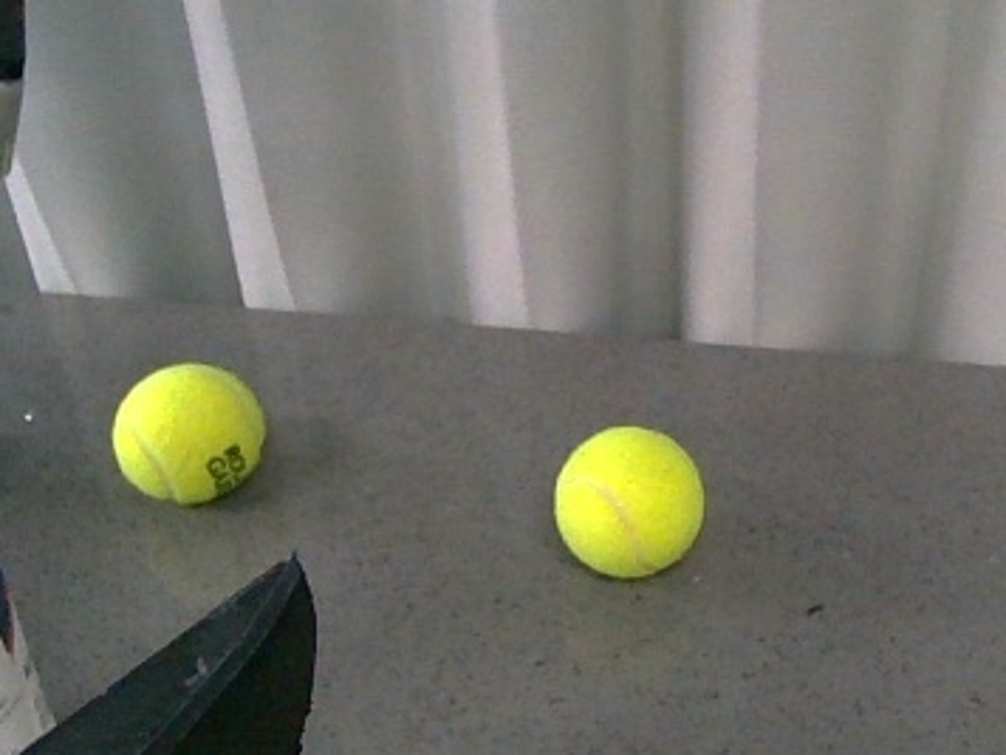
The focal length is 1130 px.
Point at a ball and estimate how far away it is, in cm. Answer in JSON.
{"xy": [631, 490], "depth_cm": 50.0}
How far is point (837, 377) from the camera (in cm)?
69.0
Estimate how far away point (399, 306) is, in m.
0.768
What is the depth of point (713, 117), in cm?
64.5
